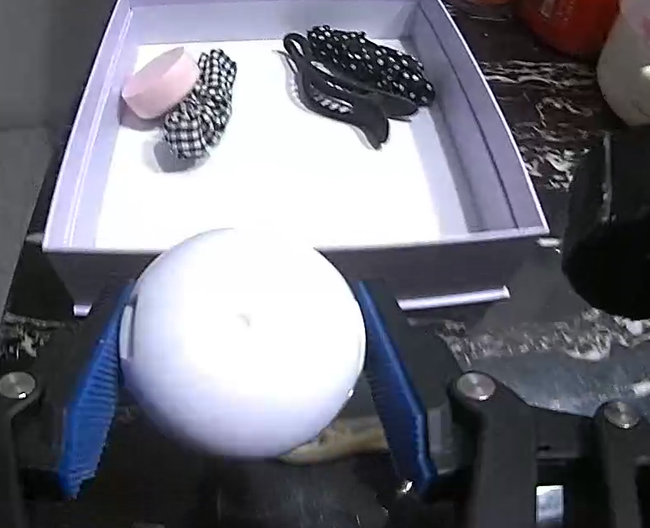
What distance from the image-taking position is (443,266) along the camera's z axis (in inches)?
9.02

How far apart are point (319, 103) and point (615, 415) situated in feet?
0.911

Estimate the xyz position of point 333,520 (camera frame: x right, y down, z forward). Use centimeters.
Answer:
(0.7, 11.3, 20.5)

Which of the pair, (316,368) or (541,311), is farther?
(541,311)

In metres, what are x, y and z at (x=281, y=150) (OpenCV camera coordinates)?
(-0.026, -0.068, 0.303)

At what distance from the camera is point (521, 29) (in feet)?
1.326

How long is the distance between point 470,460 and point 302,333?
1.49 inches

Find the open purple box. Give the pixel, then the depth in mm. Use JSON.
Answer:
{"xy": [320, 190], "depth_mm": 291}

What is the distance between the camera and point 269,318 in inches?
3.64

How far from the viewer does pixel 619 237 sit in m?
0.088

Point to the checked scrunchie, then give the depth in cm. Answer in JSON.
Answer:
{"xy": [197, 104], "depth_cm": 28.2}

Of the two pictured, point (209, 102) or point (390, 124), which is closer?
point (209, 102)

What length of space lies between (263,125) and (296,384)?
0.816ft

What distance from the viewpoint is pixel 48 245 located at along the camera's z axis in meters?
0.191

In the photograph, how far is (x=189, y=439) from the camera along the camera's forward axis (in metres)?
0.090

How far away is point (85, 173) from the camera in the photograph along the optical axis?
0.241 m

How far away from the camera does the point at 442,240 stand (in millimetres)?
212

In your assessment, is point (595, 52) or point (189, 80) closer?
point (189, 80)

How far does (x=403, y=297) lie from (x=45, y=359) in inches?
7.54
